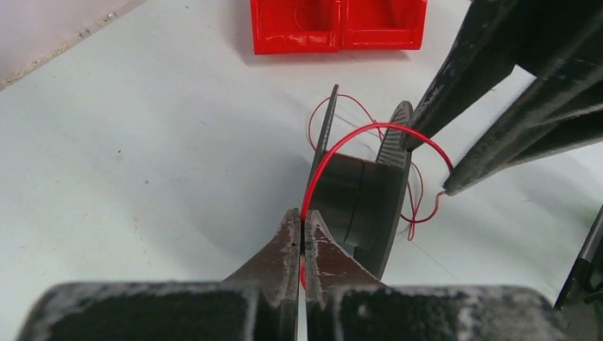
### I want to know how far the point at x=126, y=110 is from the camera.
49.9 centimeters or so.

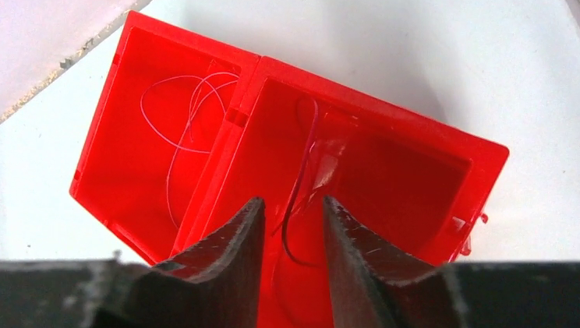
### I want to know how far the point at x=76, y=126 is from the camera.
39.7 centimeters or so.

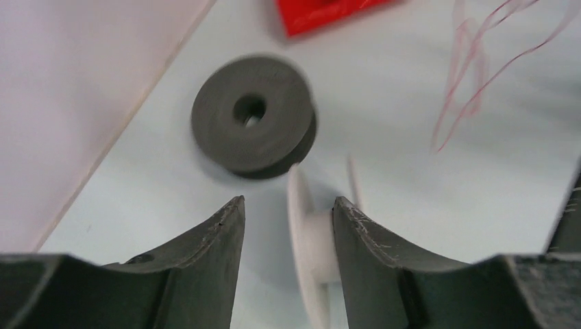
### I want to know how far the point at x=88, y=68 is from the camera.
49.8 centimeters or so.

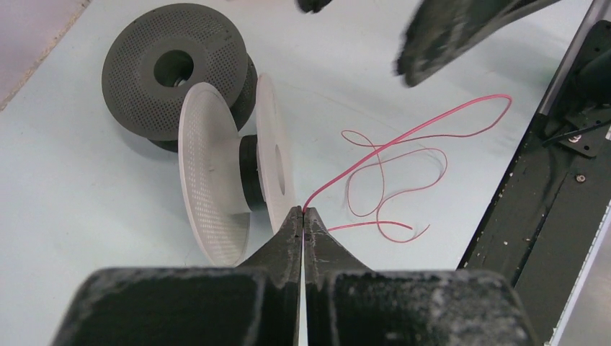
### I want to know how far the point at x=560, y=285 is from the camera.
37.4 centimeters or so.

